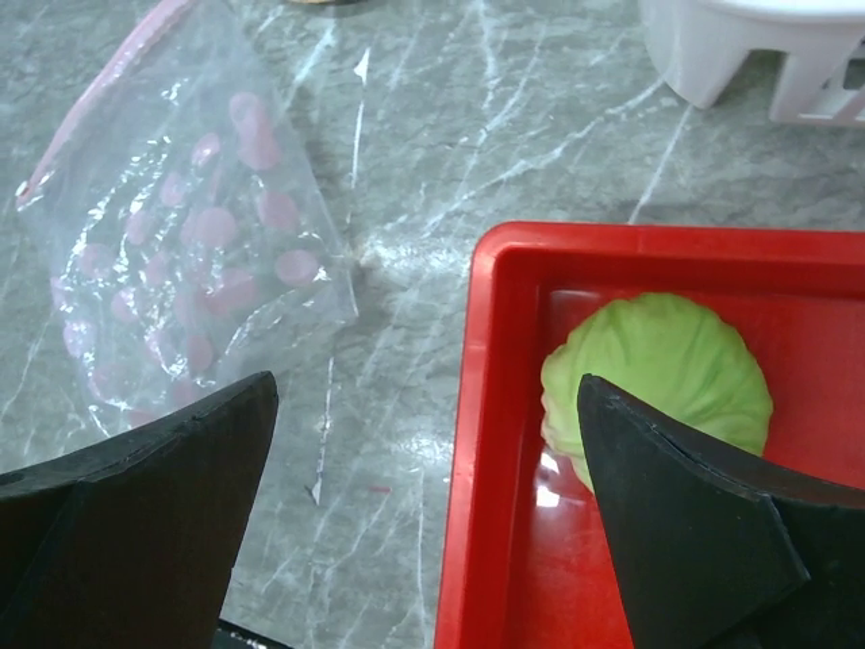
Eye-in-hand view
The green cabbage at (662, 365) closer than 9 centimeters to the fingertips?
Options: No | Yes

No

